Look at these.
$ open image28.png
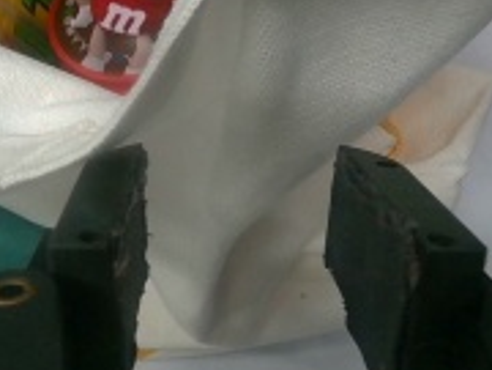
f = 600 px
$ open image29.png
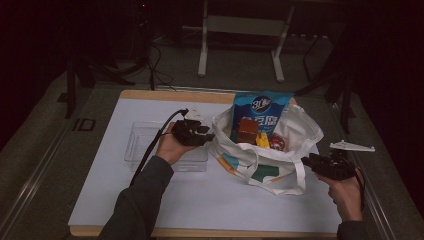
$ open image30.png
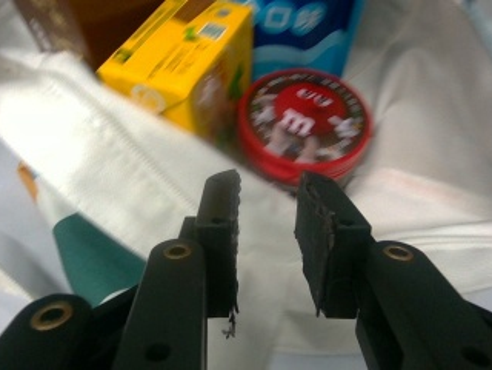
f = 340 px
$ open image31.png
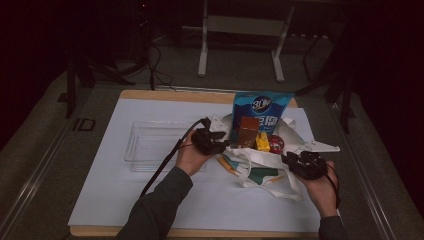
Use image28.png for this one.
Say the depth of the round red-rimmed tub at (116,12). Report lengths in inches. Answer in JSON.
{"answer_in": 7.3}
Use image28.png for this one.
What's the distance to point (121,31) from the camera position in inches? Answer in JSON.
{"answer_in": 7.2}
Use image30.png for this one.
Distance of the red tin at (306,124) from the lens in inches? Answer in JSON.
{"answer_in": 6.2}
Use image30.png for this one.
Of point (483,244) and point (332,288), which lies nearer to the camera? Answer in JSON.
{"answer": "point (332,288)"}
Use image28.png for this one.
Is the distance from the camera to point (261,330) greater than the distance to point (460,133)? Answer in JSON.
{"answer": false}
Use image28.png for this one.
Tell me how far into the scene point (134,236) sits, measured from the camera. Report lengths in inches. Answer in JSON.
{"answer_in": 3.2}
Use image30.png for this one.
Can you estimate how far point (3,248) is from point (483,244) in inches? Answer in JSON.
{"answer_in": 11.3}
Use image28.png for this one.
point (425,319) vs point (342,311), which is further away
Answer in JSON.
{"answer": "point (342,311)"}
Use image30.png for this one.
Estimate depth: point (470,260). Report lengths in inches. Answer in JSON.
{"answer_in": 7.7}
